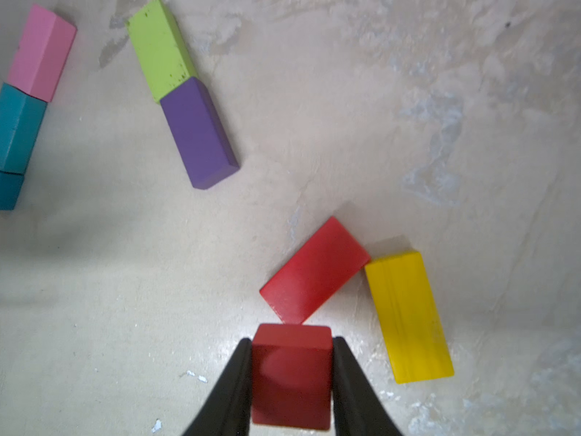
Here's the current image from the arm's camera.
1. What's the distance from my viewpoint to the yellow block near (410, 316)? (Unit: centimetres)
12.7 cm
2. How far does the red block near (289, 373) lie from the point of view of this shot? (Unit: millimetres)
85 mm
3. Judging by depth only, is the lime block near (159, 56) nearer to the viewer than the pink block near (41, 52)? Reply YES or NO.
YES
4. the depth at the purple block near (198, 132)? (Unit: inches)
6.1 in
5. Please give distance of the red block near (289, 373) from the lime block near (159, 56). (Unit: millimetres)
189 mm
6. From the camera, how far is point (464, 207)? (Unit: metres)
0.133 m
